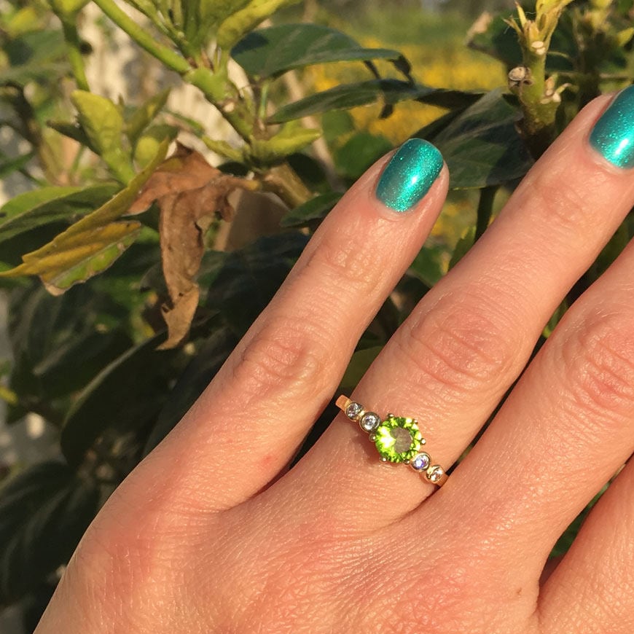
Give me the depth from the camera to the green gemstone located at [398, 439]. 166 mm or so.
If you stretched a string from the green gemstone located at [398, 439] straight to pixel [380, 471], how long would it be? Approximately 6 mm.
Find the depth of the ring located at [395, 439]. Close to 166 mm.
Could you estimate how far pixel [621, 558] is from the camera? Approximately 165 mm.
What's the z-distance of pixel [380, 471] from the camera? Depth: 169 mm.
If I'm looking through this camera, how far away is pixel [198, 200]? That's 177 mm.
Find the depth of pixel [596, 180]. Looks like 169 mm.
